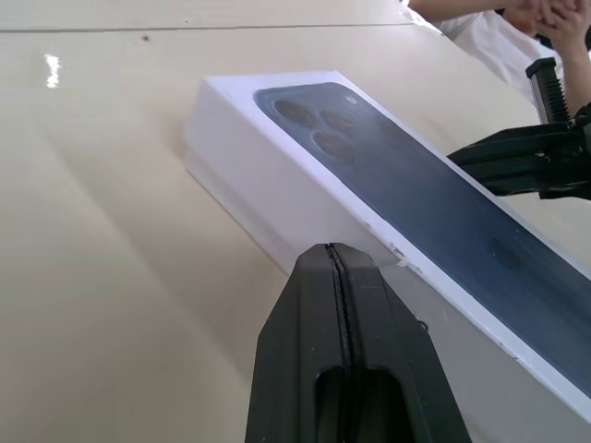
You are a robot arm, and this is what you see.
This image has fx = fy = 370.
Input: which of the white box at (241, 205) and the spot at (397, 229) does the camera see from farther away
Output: the white box at (241, 205)
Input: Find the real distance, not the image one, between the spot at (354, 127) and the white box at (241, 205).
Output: approximately 2.1 inches
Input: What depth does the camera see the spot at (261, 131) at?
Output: approximately 4.1 inches
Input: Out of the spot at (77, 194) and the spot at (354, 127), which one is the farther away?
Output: the spot at (354, 127)
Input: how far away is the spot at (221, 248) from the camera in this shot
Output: approximately 4.9 inches
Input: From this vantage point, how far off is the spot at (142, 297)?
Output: approximately 4.0 inches
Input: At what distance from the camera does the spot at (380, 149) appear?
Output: approximately 5.4 inches
